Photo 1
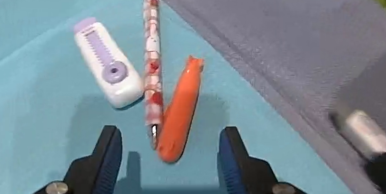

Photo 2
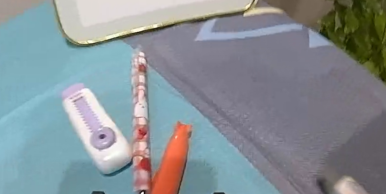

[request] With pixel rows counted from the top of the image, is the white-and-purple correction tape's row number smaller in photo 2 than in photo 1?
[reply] no
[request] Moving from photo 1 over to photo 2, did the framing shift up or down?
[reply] up
